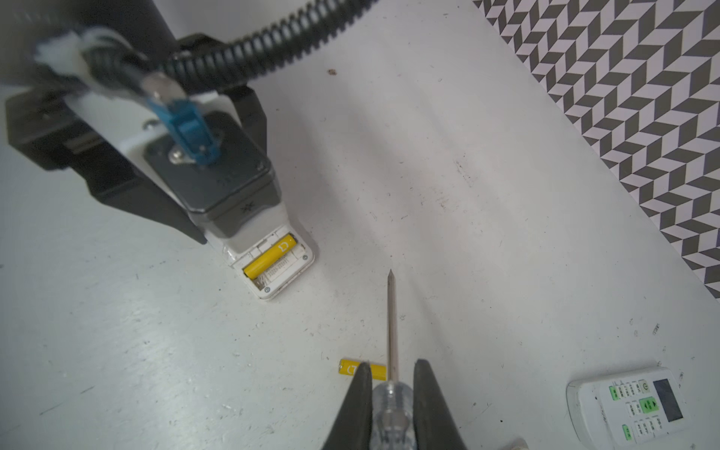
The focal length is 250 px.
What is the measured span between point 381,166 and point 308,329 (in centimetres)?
18.2

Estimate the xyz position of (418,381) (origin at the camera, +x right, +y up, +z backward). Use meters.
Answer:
(0.011, -0.042, -0.077)

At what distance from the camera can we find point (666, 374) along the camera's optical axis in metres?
0.271

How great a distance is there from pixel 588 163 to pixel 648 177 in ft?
0.289

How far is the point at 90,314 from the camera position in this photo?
17.1cm

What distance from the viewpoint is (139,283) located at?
7.30 inches

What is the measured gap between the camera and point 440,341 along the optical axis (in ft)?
0.759

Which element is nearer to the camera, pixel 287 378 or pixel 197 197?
pixel 197 197

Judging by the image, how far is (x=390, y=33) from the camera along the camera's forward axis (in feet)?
1.320

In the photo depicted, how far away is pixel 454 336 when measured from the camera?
23.7cm

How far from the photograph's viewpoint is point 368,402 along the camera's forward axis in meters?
0.073

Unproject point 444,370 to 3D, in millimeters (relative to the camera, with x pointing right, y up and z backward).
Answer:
(54, -112, -223)

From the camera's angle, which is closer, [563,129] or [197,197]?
[197,197]

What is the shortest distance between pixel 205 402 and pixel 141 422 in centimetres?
3.5

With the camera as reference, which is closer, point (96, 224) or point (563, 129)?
point (96, 224)

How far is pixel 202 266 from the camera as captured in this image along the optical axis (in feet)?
0.659

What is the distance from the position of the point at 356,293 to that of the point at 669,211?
511 mm

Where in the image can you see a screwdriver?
(391, 401)
